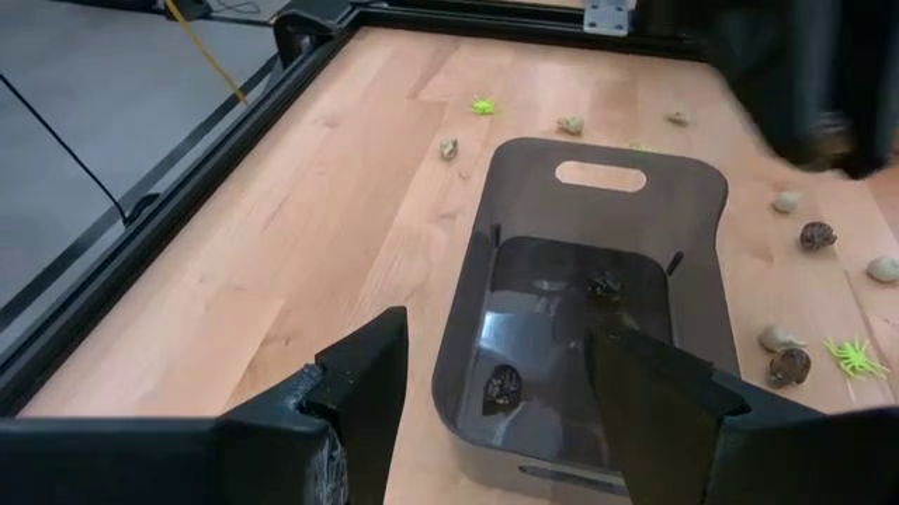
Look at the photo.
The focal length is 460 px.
gripper pushed 55 cm where it points... still short of the dark brown trinket at (816, 236)? Return a boolean. False
gripper pushed 40 cm where it points... still short of the grey tray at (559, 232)? Return a boolean. False
How far do I need to slide sideways to line up with the dark brown trinket at (816, 236)? Answer in a sentence. In the left-right direction, the dark brown trinket at (816, 236) is displaced from the claw by 25.7 cm right.
What lateral offset separates the grey tray from the gripper's fingertips? Answer in a sentence. The left-right offset of the grey tray with respect to the end effector is 6.8 cm right.
